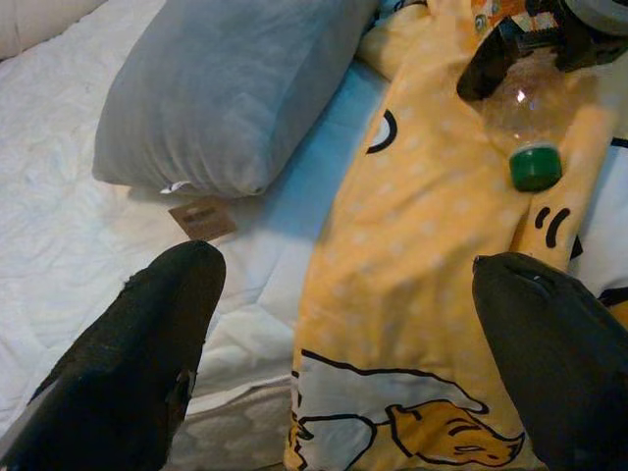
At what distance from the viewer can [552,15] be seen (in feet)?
0.842

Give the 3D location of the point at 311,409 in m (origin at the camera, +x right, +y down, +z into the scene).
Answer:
(-0.005, 0.155, 0.355)

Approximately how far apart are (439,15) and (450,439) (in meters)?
0.418

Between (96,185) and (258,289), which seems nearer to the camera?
(258,289)

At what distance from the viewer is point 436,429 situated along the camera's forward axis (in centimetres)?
41.7

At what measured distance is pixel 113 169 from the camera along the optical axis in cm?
39.1

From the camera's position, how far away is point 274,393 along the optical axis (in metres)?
0.379

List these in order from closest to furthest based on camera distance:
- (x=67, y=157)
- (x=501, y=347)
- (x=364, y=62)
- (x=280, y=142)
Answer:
(x=501, y=347), (x=280, y=142), (x=364, y=62), (x=67, y=157)

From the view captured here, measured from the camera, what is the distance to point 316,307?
0.312 meters

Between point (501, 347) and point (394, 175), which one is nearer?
point (501, 347)

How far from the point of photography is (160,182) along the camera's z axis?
1.133ft

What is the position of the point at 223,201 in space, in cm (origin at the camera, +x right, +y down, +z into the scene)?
(-7.9, -2.8, 33.7)

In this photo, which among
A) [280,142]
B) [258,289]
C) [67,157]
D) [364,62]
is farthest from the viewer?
[67,157]

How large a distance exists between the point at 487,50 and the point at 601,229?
0.461ft

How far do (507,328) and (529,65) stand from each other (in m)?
0.250

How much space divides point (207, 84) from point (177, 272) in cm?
23.8

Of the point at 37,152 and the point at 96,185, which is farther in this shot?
the point at 37,152

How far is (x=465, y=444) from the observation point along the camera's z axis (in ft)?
1.377

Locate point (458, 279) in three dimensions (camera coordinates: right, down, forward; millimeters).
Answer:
(96, 30, 272)

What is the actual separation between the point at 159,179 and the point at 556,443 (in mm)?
335

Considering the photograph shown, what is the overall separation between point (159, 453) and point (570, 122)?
0.285 meters

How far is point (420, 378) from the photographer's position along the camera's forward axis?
1.125 ft

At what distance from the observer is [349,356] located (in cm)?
32.1
